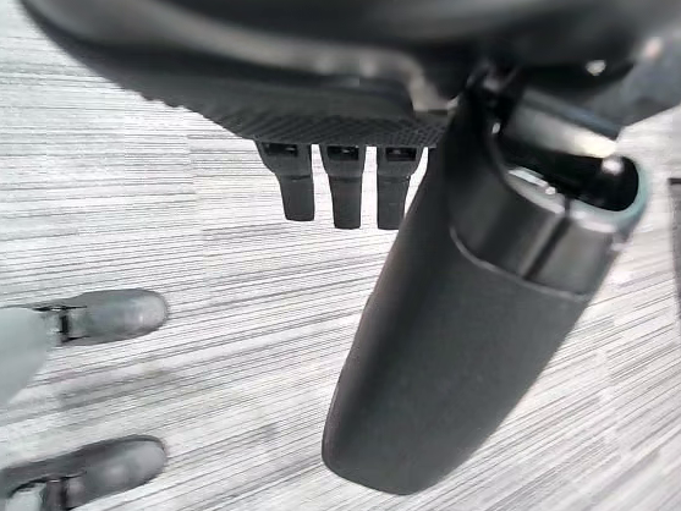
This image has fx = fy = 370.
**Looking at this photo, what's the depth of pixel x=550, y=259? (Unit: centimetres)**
approx. 4.9 centimetres

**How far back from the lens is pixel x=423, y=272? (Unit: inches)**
approx. 2.2 inches

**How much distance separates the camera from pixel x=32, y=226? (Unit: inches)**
approx. 20.6 inches

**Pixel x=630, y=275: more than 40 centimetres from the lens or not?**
yes

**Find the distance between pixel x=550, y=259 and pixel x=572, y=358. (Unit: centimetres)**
approx. 98.7 centimetres

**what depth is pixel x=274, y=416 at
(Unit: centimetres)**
approx. 59.0 centimetres

